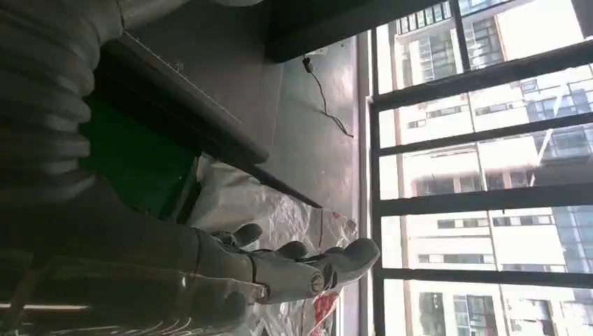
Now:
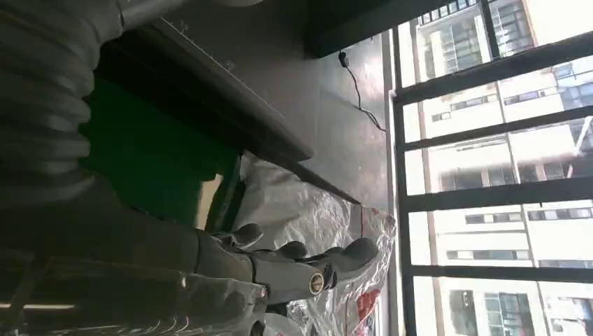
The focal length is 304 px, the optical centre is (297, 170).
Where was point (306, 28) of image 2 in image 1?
[268, 33]
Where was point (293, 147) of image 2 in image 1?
[248, 150]
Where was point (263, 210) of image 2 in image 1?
[216, 212]
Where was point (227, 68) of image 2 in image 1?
[177, 69]
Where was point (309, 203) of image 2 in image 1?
[266, 206]
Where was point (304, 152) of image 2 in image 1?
[259, 155]
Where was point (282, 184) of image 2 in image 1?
[239, 186]
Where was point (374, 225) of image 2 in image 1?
[334, 229]
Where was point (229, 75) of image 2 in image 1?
[178, 77]
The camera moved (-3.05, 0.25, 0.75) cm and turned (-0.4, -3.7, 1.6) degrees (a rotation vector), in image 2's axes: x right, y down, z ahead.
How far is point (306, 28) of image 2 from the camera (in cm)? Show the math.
Same point in image 1: (268, 33)
Lens distortion: small
With the camera's turn undone = (268, 33) rotated by (0.4, 3.7, -1.6) degrees = (284, 32)
Parallax in x = 284 - 306 = -22 px
Pixels from centre = 284 - 297 = -13 px
Depth = (focal length * move right - pixels from centre * move ahead) / parallax = (304 * (-3.05) - (-13) * 0.75) / (-22) = (-927.2 - (-9.75)) / (-22) = -917.45 / (-22) = 41.7 cm
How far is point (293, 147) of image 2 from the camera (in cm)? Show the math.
Same point in image 1: (248, 150)
Lens distortion: small
With the camera's turn undone = (248, 150) rotated by (0.4, 3.7, -1.6) degrees = (267, 149)
Parallax in x = 267 - 293 = -26 px
Pixels from centre = 267 - 297 = -30 px
Depth = (focal length * move right - pixels from centre * move ahead) / parallax = (304 * (-3.05) - (-30) * 0.75) / (-26) = (-927.2 - (-22.5)) / (-26) = -904.7 / (-26) = 34.8 cm
